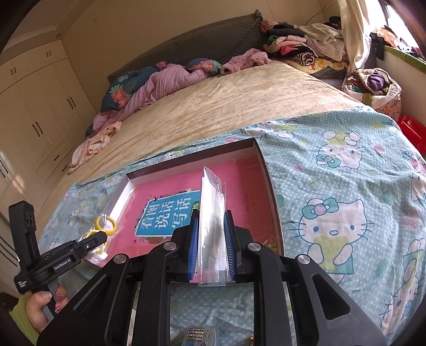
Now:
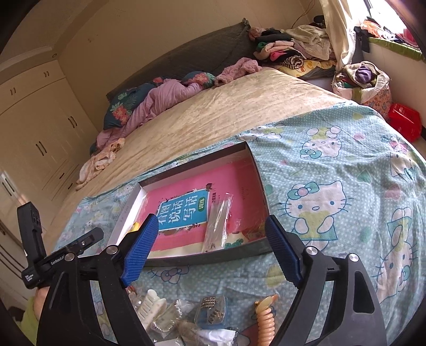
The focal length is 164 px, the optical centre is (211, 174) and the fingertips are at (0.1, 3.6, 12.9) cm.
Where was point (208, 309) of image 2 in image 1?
[195, 342]
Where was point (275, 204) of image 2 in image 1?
[286, 221]
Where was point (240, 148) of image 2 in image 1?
[247, 145]
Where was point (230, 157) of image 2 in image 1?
[233, 155]
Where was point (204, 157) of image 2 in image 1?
[203, 151]
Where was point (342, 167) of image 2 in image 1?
[364, 183]
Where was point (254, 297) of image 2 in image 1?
[250, 332]
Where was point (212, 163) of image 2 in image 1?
[211, 159]
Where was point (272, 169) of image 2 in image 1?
[284, 175]
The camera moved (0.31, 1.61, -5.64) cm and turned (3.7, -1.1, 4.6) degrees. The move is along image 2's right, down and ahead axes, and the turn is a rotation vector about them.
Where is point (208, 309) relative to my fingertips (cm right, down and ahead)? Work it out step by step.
In image 1: (195, 342)
Lens distortion: too large to triangulate
Depth by eye ≈ 13.9 cm
Right of the camera ≈ -0.4 cm
Down from the camera ≈ 15.4 cm
From the fingertips = (right, down, depth) - fingertips = (-0.4, 15.4, 13.9) - (0.1, 3.6, 12.9) = (-0.5, 11.8, 1.0) cm
Is that point where the fingertips would close? no
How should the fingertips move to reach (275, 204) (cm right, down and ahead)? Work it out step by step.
In image 1: (286, 221)
Lens distortion: too large to triangulate
Depth by eye ≈ 22.5 cm
Right of the camera ≈ 9.4 cm
Down from the camera ≈ 4.3 cm
From the fingertips = (right, down, depth) - fingertips = (9.4, 4.3, 22.5) - (0.1, 3.6, 12.9) = (9.3, 0.7, 9.6) cm
Is that point where the fingertips would close? no
